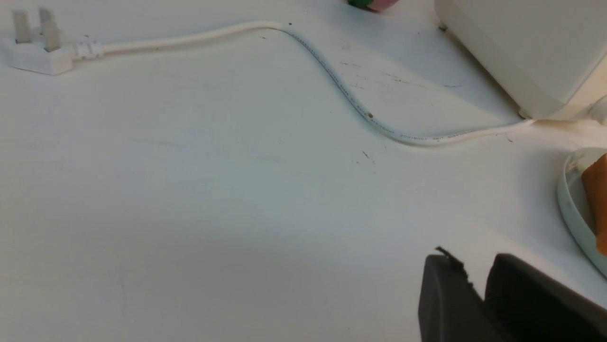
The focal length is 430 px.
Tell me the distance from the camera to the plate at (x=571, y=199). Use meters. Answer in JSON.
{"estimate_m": 0.308}
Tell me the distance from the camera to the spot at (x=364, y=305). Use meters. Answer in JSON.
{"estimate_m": 0.213}
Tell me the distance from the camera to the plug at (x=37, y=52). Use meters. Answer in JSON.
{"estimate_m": 0.248}
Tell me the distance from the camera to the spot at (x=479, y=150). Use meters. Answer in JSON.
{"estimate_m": 0.344}
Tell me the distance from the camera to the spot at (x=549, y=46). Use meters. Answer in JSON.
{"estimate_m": 0.370}
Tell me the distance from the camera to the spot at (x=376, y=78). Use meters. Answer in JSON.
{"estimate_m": 0.371}
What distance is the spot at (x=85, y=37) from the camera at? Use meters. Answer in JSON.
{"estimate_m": 0.285}
